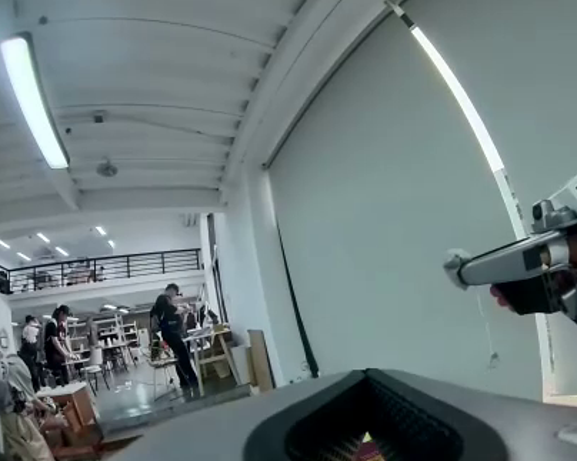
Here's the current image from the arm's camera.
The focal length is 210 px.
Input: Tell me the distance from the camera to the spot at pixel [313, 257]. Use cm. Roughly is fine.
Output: 159 cm
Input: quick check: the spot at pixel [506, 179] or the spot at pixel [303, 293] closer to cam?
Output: the spot at pixel [506, 179]
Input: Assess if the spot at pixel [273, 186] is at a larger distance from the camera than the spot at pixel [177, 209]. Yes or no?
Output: no
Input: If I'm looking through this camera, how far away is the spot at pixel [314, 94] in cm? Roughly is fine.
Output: 154 cm
